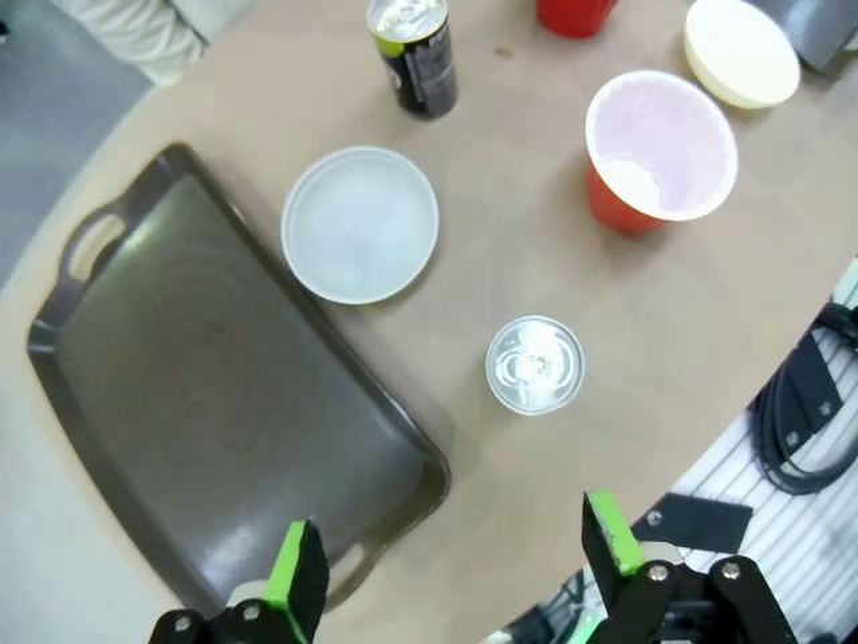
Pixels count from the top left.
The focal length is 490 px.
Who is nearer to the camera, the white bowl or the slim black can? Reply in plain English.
Should be the slim black can.
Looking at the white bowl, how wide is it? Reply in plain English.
4.6 inches
